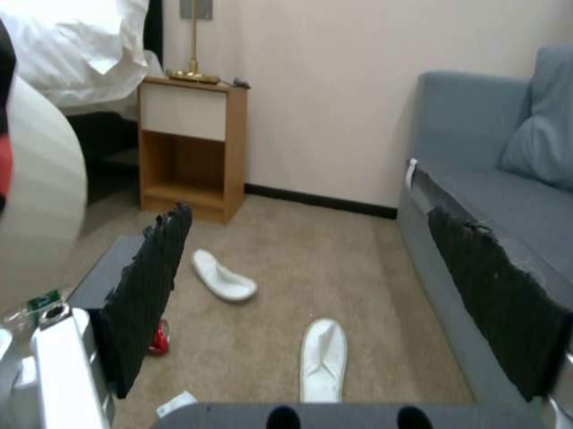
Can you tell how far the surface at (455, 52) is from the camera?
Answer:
1.335 meters
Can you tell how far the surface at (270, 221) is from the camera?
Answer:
1.345 meters
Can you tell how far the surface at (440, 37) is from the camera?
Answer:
1.333 meters
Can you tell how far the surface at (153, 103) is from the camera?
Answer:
1.171 meters
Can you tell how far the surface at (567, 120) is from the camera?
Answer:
0.991 meters
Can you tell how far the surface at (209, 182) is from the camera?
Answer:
1.502 meters
